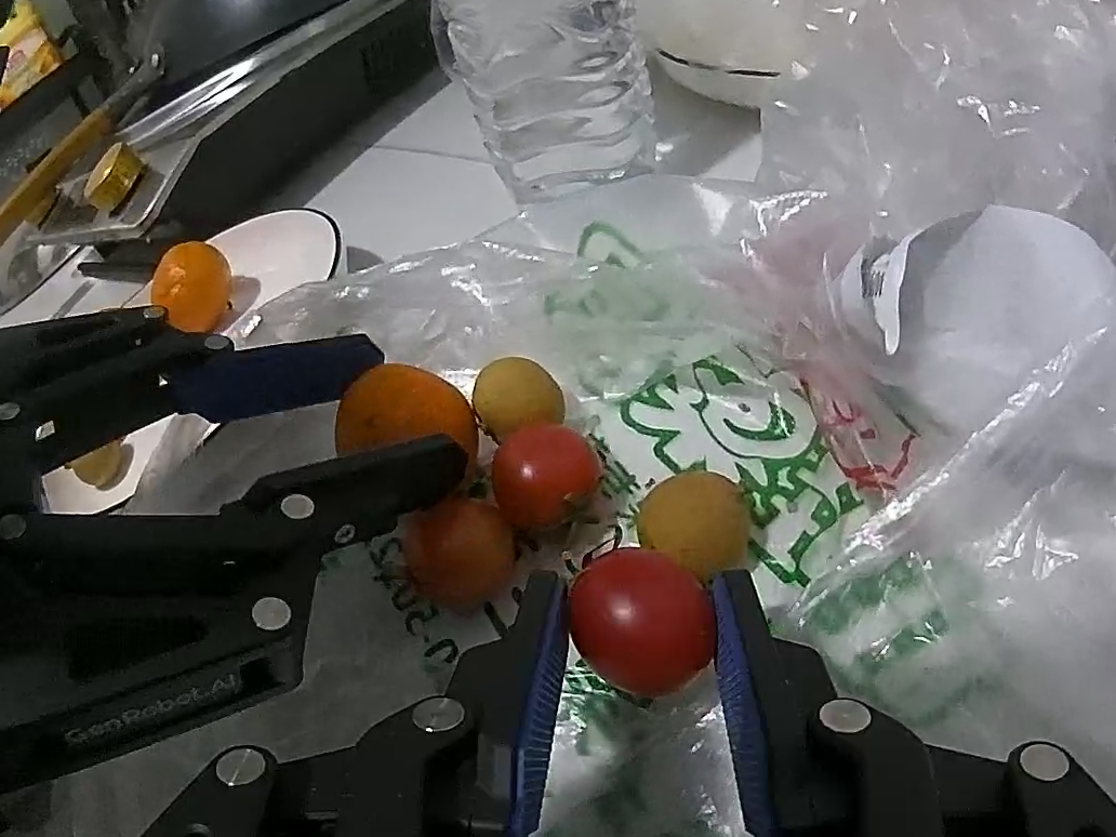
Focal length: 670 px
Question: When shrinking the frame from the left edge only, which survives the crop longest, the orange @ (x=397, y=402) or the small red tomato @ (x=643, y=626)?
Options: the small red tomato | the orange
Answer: the small red tomato

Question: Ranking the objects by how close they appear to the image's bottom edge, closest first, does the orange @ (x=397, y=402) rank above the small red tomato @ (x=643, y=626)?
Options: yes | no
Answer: no

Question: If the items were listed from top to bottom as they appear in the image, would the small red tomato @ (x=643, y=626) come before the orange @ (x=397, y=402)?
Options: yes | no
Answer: no

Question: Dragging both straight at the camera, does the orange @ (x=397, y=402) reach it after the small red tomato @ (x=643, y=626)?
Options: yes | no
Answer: yes

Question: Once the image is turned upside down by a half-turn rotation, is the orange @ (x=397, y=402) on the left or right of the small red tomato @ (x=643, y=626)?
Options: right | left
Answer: right

